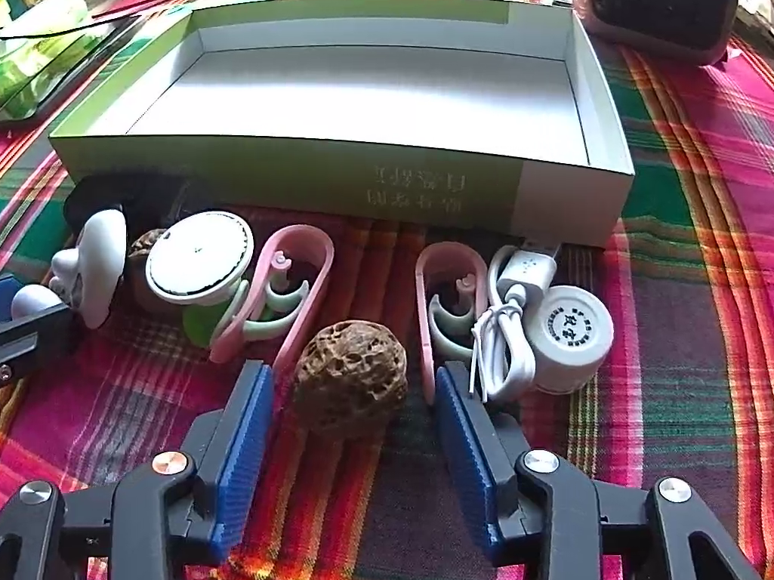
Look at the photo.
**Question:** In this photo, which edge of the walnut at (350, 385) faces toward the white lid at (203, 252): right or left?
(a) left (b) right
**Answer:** a

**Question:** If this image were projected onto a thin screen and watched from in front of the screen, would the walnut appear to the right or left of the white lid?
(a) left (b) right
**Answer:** b

